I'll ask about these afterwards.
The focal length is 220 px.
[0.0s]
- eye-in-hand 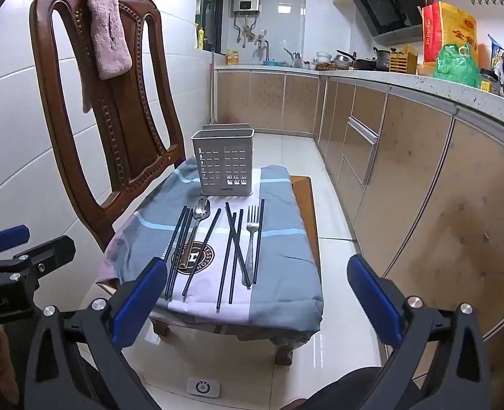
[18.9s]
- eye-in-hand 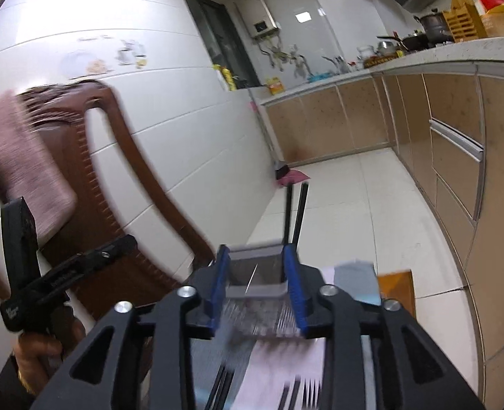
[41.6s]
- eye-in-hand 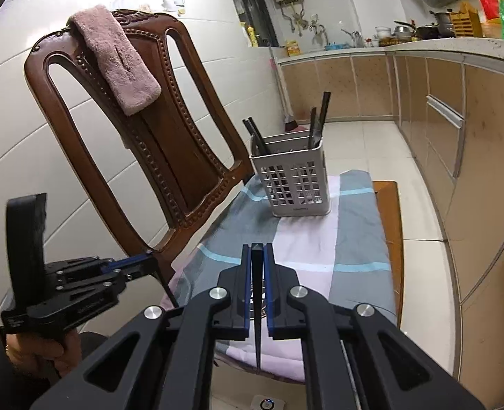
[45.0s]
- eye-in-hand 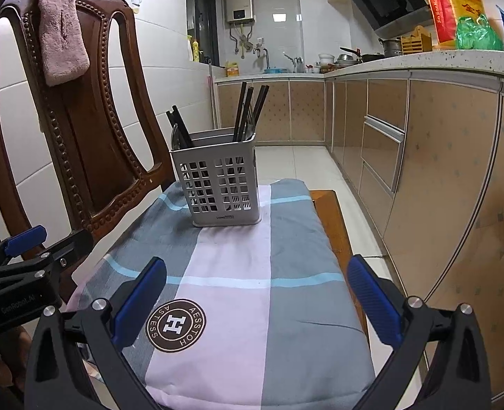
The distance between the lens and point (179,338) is 0.21 metres.
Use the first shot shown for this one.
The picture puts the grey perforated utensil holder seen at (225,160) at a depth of 0.49 metres.
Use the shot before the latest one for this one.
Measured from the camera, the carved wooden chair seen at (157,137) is 0.38 metres away.
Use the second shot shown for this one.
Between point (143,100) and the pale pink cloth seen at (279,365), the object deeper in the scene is point (143,100).
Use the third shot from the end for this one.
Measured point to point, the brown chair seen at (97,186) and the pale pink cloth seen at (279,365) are 0.42 metres apart.
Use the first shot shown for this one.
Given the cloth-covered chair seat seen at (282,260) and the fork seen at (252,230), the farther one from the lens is the fork.
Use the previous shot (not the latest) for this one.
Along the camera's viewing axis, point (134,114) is 0.34 metres out.
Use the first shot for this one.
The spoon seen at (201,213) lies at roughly 0.47 metres from the camera.
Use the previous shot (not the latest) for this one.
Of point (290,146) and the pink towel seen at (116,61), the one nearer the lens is the pink towel seen at (116,61).
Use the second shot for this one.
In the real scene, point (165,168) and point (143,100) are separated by 0.34 metres, point to point.
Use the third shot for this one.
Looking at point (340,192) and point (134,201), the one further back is point (134,201).
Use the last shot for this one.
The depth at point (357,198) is 1.16 metres.
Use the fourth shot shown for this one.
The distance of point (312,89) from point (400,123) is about 1.56 metres.
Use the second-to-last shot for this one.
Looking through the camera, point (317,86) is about 1.92 metres away.
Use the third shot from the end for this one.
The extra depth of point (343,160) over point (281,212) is 0.36 metres.
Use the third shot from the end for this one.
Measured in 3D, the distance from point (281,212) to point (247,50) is 2.04 metres.
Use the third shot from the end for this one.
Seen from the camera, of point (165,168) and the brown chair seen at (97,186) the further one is point (165,168).
